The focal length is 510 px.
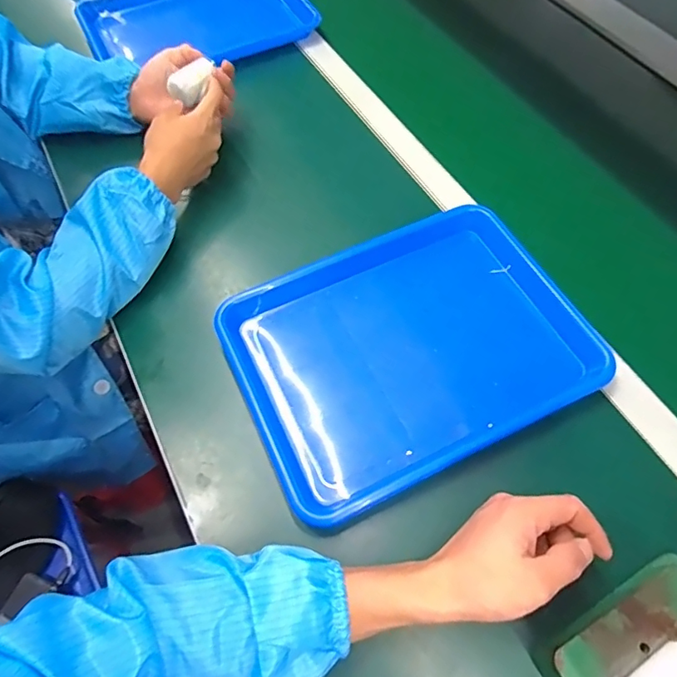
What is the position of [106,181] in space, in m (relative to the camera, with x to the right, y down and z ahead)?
(-0.238, -0.161, 0.518)

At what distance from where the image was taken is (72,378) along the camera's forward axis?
0.662 m

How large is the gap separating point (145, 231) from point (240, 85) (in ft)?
0.995

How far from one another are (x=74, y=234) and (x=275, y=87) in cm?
36.9

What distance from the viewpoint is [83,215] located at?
0.512 meters

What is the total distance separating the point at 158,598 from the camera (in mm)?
347

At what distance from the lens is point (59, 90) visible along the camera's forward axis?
0.667 metres

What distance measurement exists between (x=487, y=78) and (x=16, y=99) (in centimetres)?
67.7

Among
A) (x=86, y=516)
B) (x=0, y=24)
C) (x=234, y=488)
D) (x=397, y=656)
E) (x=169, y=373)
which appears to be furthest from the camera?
(x=86, y=516)

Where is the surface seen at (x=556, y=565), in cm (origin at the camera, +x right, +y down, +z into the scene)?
(15.2, 15.8, 35.2)

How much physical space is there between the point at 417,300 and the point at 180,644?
1.266ft

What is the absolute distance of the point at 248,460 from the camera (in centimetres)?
48.1

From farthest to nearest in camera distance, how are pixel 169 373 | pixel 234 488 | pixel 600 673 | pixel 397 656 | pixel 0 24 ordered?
pixel 0 24
pixel 169 373
pixel 234 488
pixel 397 656
pixel 600 673

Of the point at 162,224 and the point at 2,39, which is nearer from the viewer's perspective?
the point at 162,224

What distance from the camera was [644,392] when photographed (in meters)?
0.490

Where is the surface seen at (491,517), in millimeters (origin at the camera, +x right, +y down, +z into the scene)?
(113, 132, 373)

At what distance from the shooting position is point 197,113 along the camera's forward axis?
22.44 inches

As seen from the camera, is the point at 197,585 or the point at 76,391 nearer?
the point at 197,585

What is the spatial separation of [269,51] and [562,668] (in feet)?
2.719

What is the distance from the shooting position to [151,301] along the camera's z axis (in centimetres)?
55.5

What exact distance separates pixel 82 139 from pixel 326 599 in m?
0.685

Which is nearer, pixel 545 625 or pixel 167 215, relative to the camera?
pixel 545 625

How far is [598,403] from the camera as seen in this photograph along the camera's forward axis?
1.601 ft
